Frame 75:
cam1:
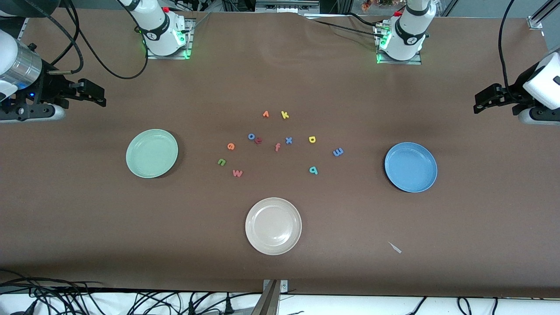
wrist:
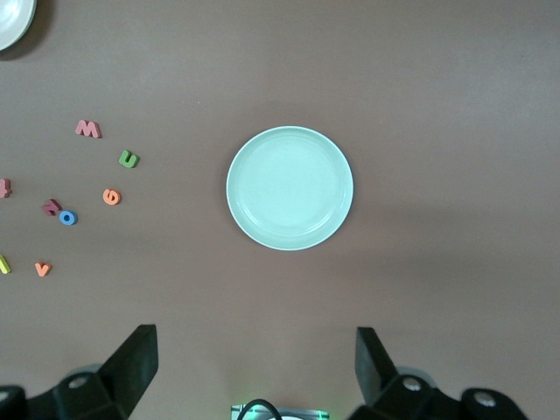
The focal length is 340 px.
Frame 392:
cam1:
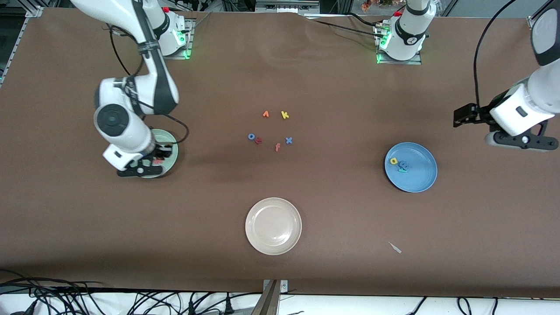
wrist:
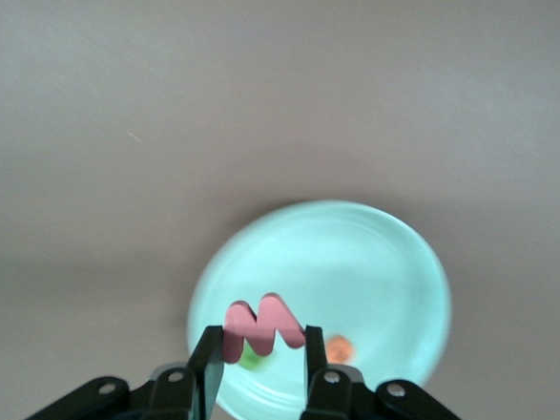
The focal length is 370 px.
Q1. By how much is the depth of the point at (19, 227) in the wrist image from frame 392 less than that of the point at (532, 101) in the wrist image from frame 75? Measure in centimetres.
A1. 25.1 centimetres

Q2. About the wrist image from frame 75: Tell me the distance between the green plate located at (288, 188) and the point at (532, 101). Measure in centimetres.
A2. 39.6 centimetres

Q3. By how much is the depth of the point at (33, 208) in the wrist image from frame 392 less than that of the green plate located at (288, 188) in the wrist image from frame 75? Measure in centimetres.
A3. 29.3 centimetres

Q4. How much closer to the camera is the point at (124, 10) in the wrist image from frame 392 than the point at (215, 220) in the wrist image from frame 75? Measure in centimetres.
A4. 33.4 centimetres

